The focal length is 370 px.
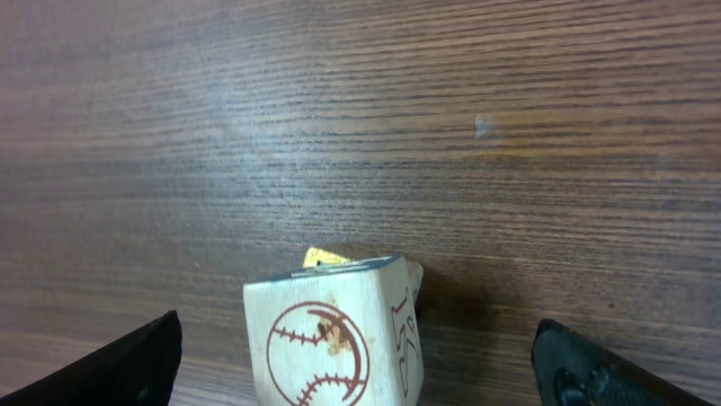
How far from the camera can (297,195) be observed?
13.9 centimetres

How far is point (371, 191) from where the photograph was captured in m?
0.130

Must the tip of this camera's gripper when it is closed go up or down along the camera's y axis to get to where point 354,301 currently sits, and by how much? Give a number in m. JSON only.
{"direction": "up", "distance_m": 0.017}

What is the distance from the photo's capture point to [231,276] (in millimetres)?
146

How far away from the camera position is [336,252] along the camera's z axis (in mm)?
132

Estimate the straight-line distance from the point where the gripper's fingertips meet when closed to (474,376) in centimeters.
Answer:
4.8

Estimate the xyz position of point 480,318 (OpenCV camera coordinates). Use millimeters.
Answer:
(39, 37, 116)

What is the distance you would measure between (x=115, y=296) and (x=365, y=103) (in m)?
0.142

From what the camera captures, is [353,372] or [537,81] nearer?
[353,372]

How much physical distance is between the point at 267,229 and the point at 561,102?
0.362 feet

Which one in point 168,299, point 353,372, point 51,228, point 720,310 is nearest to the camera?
point 353,372

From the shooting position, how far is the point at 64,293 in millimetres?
176

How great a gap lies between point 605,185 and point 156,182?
17.1 centimetres

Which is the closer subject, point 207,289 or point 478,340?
point 478,340

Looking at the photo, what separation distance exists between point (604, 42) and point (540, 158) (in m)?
0.039

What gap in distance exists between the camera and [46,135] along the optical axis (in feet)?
0.613

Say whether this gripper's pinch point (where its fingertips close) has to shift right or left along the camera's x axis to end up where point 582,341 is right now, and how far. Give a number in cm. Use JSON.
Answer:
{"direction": "right", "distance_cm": 4.8}

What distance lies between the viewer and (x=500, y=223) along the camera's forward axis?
11.5 cm

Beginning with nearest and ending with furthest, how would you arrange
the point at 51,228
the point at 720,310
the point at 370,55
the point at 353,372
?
1. the point at 353,372
2. the point at 720,310
3. the point at 370,55
4. the point at 51,228

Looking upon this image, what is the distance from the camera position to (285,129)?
142 millimetres

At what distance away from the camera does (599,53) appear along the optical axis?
0.357 feet

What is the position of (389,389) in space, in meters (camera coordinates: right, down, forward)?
(0.006, 0.034, 0.065)

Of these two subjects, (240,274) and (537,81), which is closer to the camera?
(537,81)

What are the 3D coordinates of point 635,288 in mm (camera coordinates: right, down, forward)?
(79, 24, 103)

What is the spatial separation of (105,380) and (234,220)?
84 mm

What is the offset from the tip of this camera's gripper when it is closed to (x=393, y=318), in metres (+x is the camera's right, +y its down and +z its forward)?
(0.007, -0.012, -0.024)

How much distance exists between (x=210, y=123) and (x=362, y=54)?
0.070 m
